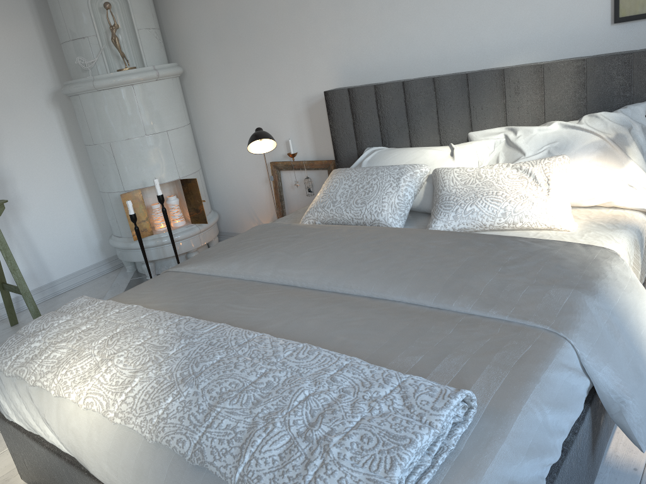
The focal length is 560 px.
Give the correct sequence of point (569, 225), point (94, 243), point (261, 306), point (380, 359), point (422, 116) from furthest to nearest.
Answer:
point (94, 243) > point (422, 116) > point (569, 225) > point (261, 306) > point (380, 359)

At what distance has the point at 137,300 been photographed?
1965 mm

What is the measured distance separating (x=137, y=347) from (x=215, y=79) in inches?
107

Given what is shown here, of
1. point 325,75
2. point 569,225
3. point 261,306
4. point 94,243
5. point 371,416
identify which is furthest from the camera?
point 94,243

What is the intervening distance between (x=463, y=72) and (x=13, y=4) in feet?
9.41

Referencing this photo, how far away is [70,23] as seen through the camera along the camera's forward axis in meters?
3.33

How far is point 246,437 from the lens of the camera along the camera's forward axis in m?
1.08

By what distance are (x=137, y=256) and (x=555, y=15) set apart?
2.82 m

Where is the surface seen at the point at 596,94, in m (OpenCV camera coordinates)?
(1.10, -0.64, 2.25)

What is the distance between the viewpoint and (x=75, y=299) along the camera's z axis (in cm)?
192

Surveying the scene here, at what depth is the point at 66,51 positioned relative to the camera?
345cm

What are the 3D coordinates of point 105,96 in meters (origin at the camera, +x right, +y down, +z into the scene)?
(-1.32, -0.94, 3.39)

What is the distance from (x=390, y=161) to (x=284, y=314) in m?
1.30

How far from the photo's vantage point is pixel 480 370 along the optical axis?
123 cm

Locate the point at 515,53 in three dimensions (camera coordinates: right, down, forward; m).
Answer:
(0.87, -0.90, 2.54)

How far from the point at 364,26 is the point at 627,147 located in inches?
58.8

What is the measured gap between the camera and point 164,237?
3687mm

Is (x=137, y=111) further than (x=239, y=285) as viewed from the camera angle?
Yes

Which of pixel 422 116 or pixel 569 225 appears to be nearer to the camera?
pixel 569 225

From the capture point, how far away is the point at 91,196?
4039 millimetres

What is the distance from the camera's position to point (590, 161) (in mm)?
2084

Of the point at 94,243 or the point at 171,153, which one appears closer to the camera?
the point at 171,153

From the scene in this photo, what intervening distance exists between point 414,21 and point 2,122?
2.62 metres
